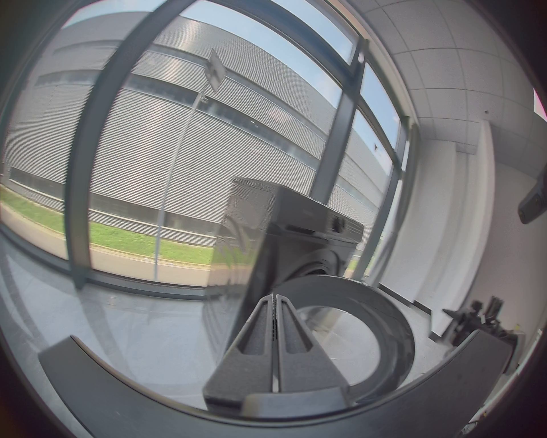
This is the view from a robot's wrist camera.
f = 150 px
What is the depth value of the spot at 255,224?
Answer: roughly 38.8cm
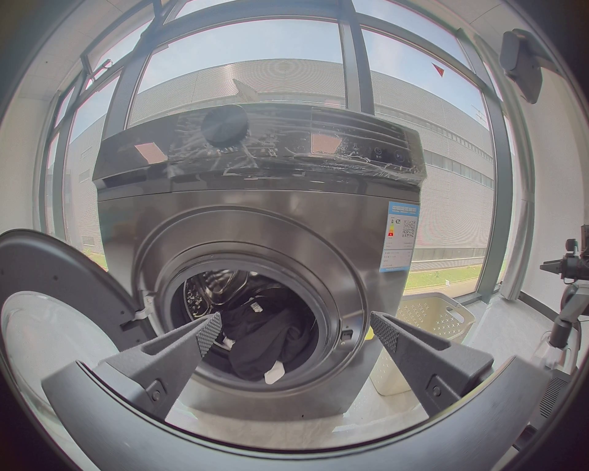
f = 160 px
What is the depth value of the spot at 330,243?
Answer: roughly 21.7cm
